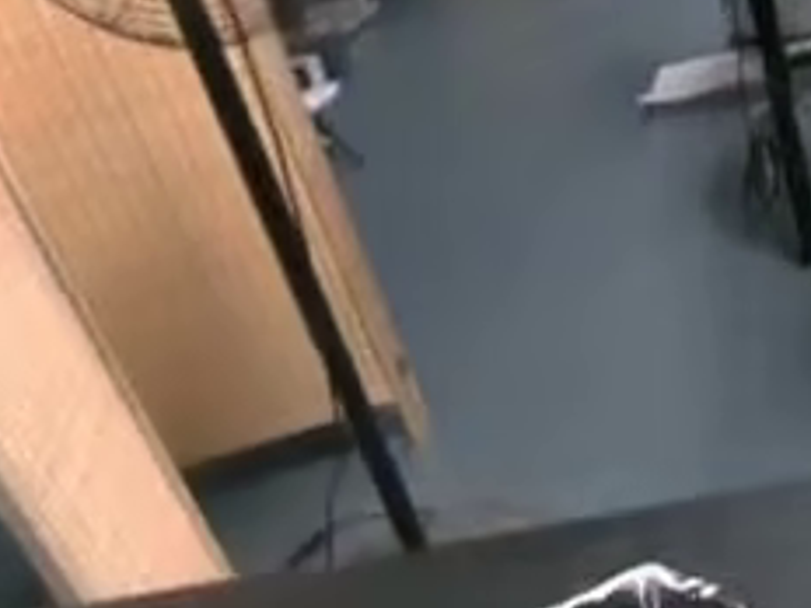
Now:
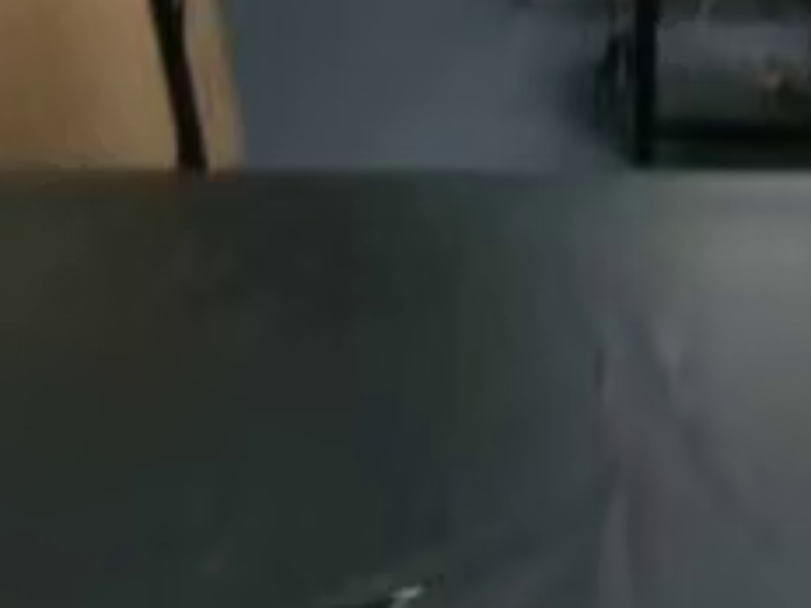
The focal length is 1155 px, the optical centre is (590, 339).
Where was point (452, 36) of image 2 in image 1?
[590, 166]
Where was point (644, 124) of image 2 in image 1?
[806, 219]
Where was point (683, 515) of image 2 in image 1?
out of view
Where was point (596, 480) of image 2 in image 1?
out of view
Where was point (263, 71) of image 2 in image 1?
[414, 247]
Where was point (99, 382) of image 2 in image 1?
out of view
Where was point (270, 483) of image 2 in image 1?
out of view
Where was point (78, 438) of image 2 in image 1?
out of view
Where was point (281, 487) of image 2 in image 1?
out of view
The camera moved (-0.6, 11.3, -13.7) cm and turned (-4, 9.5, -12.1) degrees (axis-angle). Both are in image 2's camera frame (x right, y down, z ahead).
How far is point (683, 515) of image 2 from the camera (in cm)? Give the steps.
Match in image 1: out of view, so can't triangulate
Depth by eye ≈ 35.7 cm
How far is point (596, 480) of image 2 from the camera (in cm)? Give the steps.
Match in image 1: out of view, so can't triangulate
Depth by eye ≈ 37.2 cm
